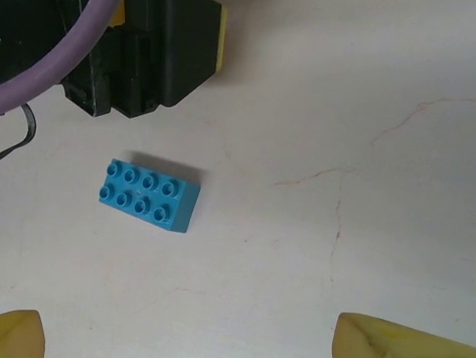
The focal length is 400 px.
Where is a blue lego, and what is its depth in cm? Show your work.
Position in the image: (150, 196)
Opposite edges: (141, 219), (155, 172)
Span in pixels = √((155 - 141)² + (219 - 172)²) = 49 px
Actual span ≈ 3.1 cm
Depth = focal length · actual span / span in pixels = 400 · 3.1 / 49 = 25.3 cm
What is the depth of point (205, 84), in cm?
26.5
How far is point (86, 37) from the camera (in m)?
0.110
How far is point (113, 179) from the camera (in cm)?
26.9
